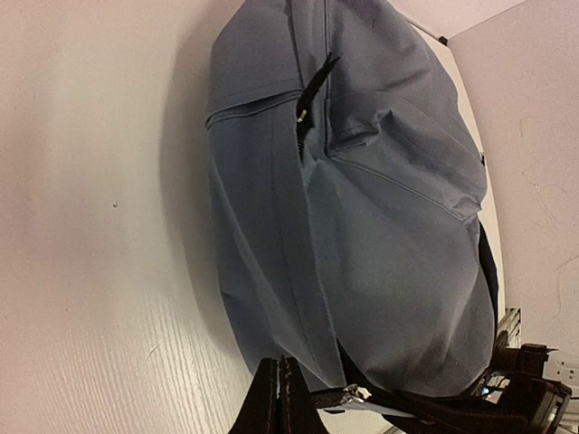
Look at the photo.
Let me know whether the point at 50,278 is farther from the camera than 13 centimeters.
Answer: yes
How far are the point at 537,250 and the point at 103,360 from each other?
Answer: Roughly 82.6 centimeters in a straight line.
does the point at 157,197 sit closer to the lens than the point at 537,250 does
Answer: yes
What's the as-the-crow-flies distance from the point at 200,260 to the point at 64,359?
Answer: Around 14.1 centimeters, point to point.
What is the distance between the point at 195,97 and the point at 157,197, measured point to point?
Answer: Around 10.3 centimeters, point to point.
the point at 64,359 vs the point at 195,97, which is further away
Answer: The more distant is the point at 195,97.
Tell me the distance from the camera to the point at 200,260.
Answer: 24.9 centimeters from the camera.
